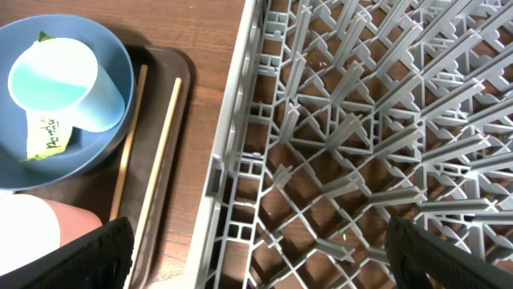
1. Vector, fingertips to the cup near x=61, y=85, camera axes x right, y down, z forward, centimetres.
(-19.8, -9.4, 17.0)
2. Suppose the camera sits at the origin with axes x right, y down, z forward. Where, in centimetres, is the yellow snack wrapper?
(-23.1, -1.4, 29.1)
